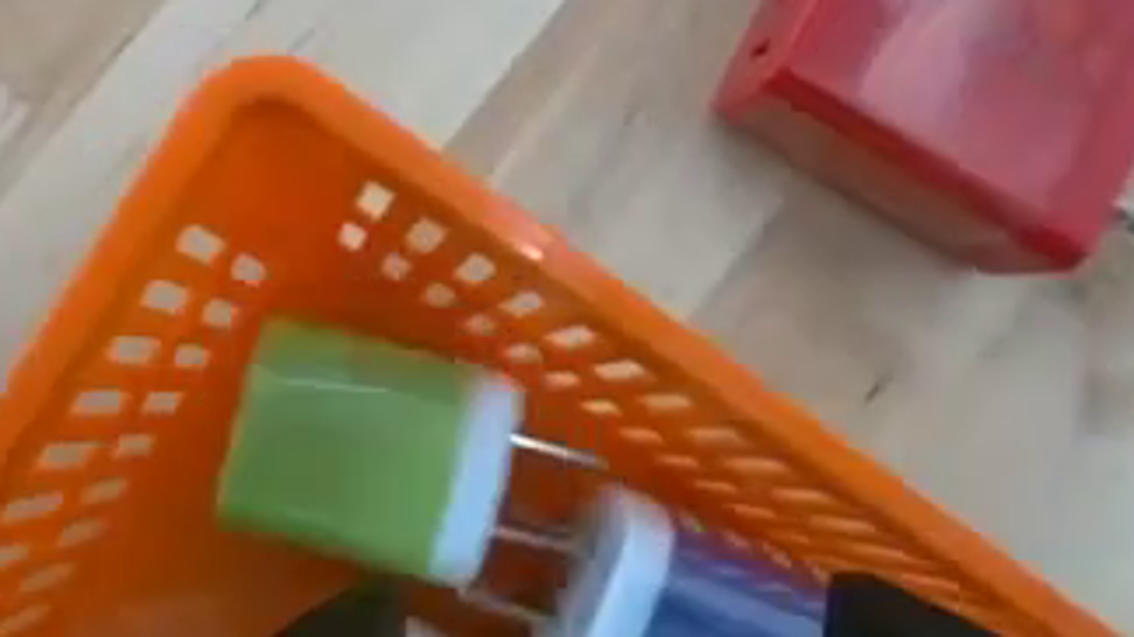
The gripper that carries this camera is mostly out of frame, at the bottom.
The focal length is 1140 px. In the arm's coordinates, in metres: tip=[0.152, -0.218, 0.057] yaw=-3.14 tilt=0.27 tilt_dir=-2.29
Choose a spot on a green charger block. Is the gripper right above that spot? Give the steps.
Green charger block: pixel (365, 463)
Where the gripper would land: (510, 477)
Error right in the image ~ -0.023 m
Error up in the image ~ 0.007 m
Image right, in the arm's axes = (cos(yaw), sin(yaw)) = (cos(-3.14), sin(-3.14)) = (-1.000, -0.002)
Image up, in the arm's axes = (-sin(yaw), cos(yaw)) = (0.002, -1.000)
Move = error right * image right + error up * image up = -0.023 * (-1.000, -0.002) + 0.007 * (0.002, -1.000) = (0.023, -0.007) m
Target = tip + move = (0.152, -0.218) + (0.023, -0.007) = (0.175, -0.225) m
Length of the move = sqrt(0.023**2 + (-0.007)**2) = 0.024 m
Lined up (within 0.02 m)? 0.024 >= 0.02, so no
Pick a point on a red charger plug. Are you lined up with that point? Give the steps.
Red charger plug: pixel (967, 50)
Where the gripper would land: (510, 477)
Error right in the image ~ 0.059 m
Error up in the image ~ 0.062 m
Image right, in the arm's axes = (cos(yaw), sin(yaw)) = (cos(-3.14), sin(-3.14)) = (-1.000, -0.002)
Image up, in the arm's axes = (-sin(yaw), cos(yaw)) = (0.002, -1.000)
Move = error right * image right + error up * image up = 0.059 * (-1.000, -0.002) + 0.062 * (0.002, -1.000) = (-0.059, -0.062) m
Target = tip + move = (0.152, -0.218) + (-0.059, -0.062) = (0.093, -0.280) m
Length of the move = sqrt((-0.059)**2 + (-0.062)**2) = 0.086 m
Lined up (within 0.02 m)? 0.086 >= 0.02, so no
